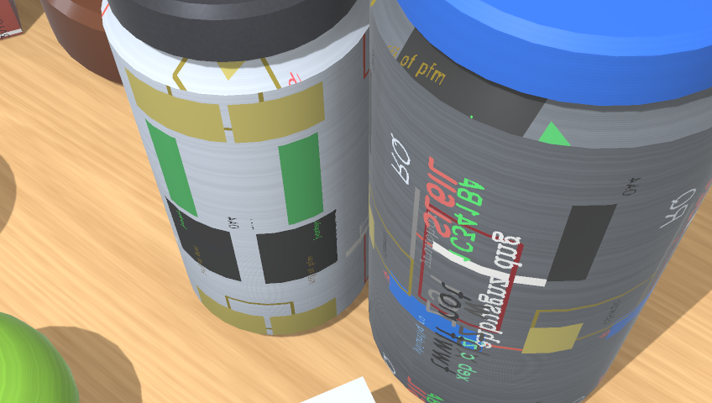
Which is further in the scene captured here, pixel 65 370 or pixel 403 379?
pixel 403 379

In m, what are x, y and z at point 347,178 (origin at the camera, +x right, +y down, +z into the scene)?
(-0.002, -0.006, 0.213)

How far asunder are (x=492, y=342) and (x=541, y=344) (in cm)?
1.1

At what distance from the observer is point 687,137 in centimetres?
14.1

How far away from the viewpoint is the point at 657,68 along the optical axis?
0.13 m

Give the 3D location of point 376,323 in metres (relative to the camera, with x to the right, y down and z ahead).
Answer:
(0.006, 0.035, 0.247)

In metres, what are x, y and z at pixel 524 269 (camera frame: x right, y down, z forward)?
(0.034, 0.014, 0.173)

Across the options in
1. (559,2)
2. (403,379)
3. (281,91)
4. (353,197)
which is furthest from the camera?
(403,379)

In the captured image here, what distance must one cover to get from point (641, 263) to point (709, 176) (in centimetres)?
2.4

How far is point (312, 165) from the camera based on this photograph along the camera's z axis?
198mm

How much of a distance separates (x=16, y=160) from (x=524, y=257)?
211mm

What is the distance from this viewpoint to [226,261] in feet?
0.75

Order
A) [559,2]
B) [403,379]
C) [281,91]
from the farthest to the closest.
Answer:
[403,379] > [281,91] > [559,2]

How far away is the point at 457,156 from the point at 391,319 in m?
0.09

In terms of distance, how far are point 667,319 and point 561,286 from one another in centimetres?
10.9

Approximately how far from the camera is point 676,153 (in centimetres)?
14.4

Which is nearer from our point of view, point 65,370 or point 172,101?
point 172,101

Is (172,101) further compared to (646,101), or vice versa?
(172,101)

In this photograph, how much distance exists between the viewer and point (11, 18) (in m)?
0.34

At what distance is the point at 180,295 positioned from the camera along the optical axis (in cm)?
27.6

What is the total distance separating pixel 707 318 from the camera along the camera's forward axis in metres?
0.27

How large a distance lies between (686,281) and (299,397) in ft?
0.43

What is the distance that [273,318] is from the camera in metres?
0.25
